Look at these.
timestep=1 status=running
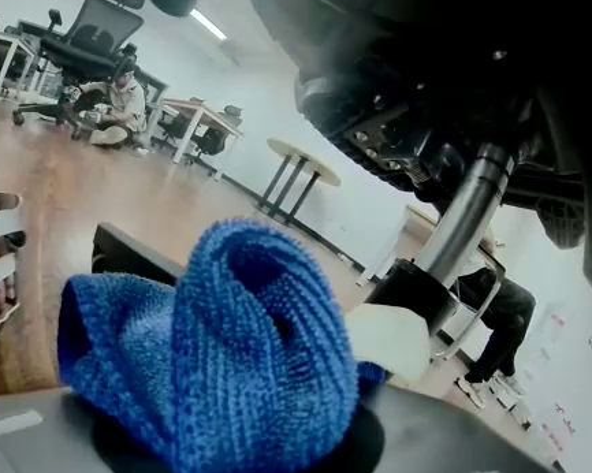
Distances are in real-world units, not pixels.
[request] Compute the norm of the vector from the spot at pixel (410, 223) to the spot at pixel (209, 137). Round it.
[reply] Approximately 2.9 metres.
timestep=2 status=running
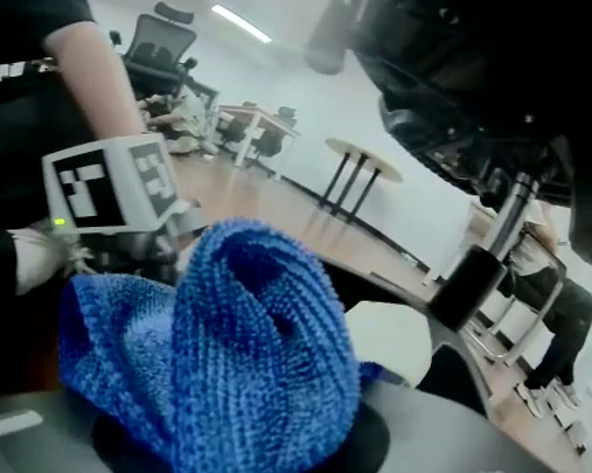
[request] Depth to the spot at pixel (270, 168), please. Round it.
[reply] Approximately 3.3 metres.
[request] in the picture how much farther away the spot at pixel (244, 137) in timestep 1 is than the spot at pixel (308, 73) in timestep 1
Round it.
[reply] Approximately 2.7 metres.
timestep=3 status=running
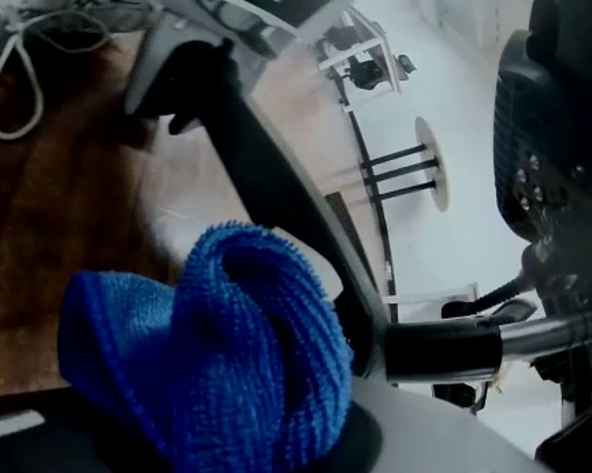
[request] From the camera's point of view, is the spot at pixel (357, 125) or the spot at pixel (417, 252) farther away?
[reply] The spot at pixel (357, 125).
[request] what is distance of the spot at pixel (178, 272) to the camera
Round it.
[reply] Approximately 0.2 metres.
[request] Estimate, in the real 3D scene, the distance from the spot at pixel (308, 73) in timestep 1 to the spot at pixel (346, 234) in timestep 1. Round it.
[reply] Approximately 2.4 metres.
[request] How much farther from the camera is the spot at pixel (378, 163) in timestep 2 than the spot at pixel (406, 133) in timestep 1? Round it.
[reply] 2.1 metres.
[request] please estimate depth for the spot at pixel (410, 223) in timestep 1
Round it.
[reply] Approximately 1.7 metres.
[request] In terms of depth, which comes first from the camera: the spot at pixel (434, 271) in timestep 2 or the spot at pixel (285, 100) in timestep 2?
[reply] The spot at pixel (434, 271) in timestep 2.
